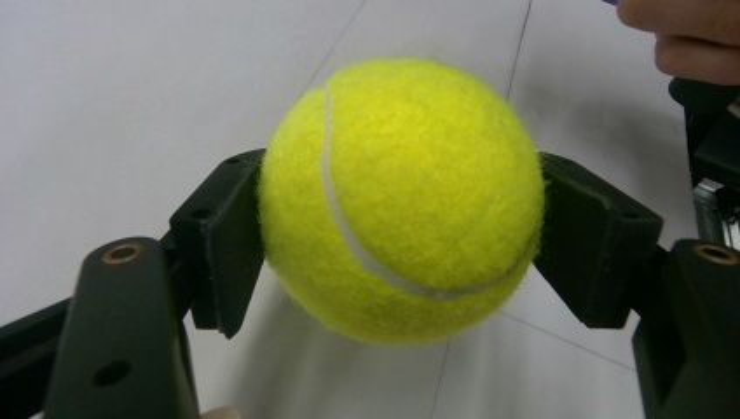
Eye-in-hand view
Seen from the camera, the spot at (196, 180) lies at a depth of 5.6in.
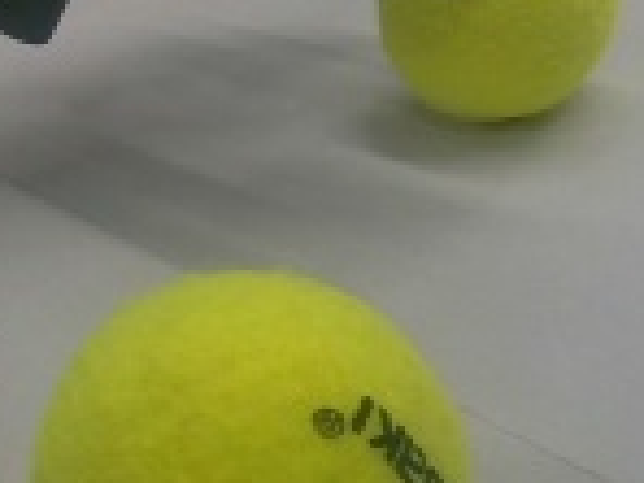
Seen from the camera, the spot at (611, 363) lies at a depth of 8.1in.
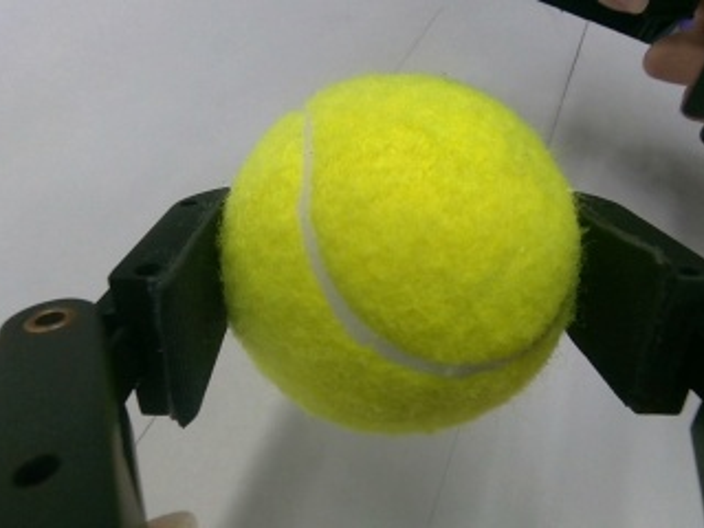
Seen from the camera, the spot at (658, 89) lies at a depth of 11.9in.
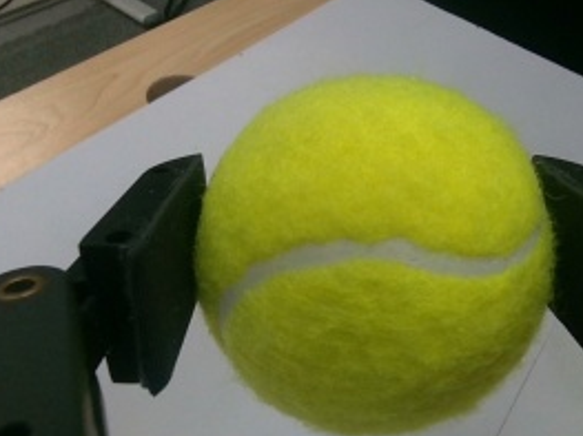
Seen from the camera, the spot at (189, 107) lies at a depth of 14.0in.
